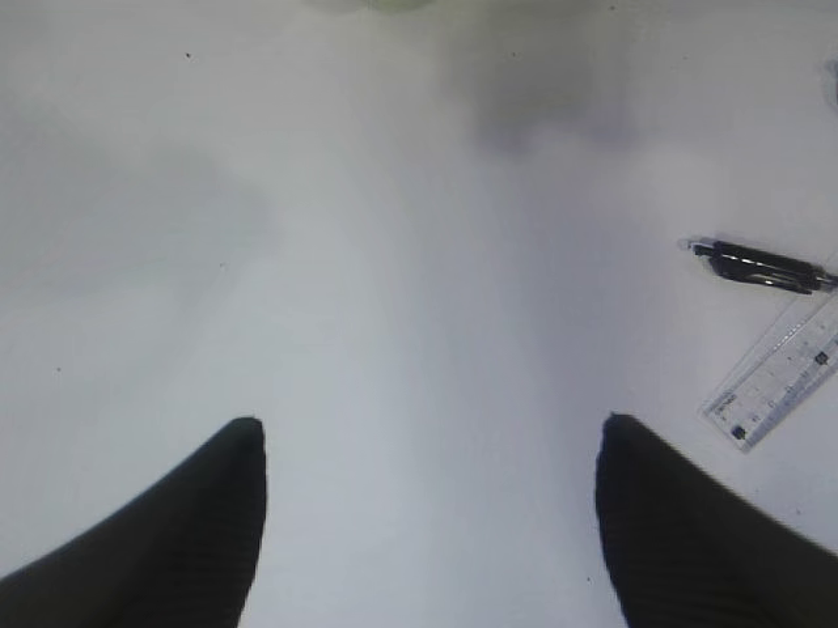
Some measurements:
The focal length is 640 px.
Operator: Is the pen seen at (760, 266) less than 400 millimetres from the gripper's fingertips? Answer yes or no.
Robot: Yes.
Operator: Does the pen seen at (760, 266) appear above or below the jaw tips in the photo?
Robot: Above.
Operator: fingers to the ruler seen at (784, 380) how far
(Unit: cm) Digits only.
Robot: 24.9
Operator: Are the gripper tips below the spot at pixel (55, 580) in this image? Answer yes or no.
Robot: No.
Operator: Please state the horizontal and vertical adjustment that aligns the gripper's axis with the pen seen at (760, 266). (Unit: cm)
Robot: right 15.1 / down 2.2
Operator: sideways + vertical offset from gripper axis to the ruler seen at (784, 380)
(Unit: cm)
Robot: right 16.7 / down 7.4
